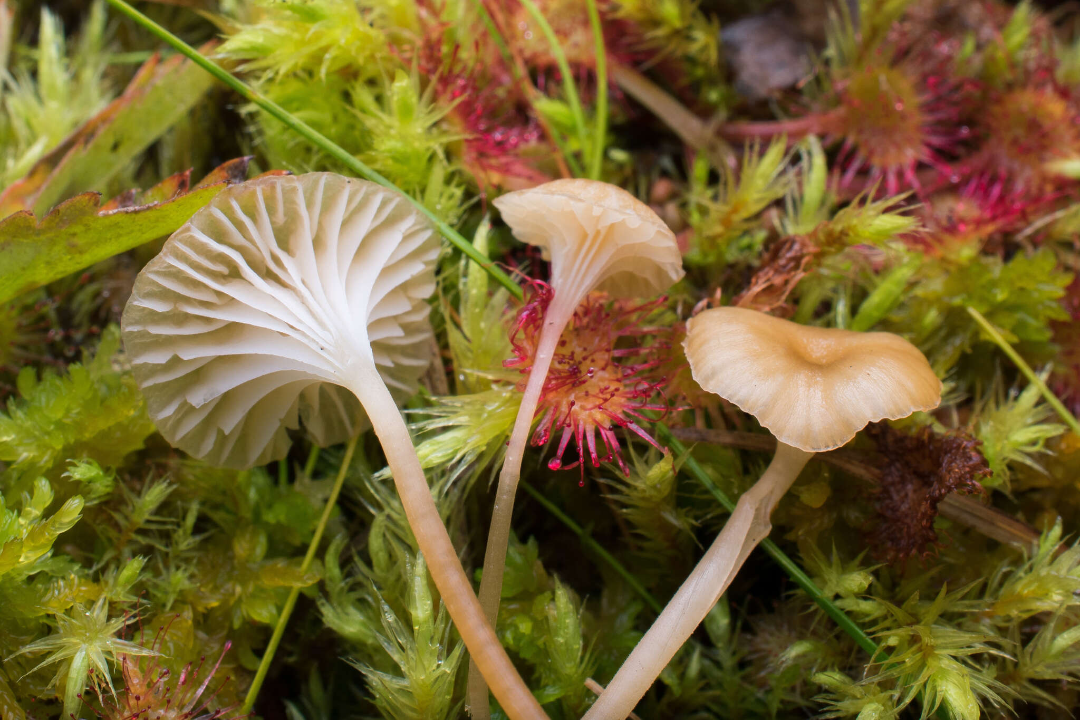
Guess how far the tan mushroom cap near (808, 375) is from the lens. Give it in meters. 0.056 meters
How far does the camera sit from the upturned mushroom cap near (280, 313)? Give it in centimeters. 5.7 centimeters
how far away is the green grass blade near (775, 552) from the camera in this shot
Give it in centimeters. 6.2 centimeters
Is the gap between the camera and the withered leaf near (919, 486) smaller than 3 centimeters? no
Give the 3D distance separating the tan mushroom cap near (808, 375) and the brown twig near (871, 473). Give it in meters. 0.014 meters
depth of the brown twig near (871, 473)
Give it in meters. 0.065 meters
